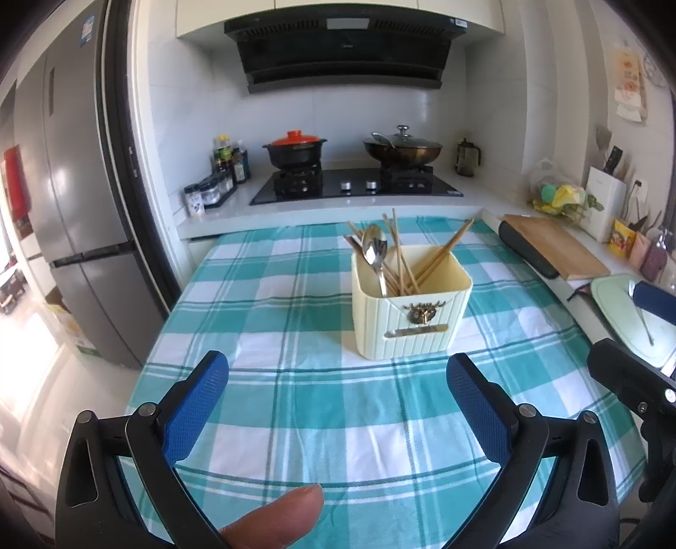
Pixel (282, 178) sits 92.1 centimetres from the camera.
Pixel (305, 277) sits 56.3 centimetres from the camera.
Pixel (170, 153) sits 66.7 centimetres from the camera.
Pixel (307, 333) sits 43.3 centimetres from the camera.
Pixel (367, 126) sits 109.8 centimetres from the camera.
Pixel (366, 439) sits 27.9 centimetres from the camera.
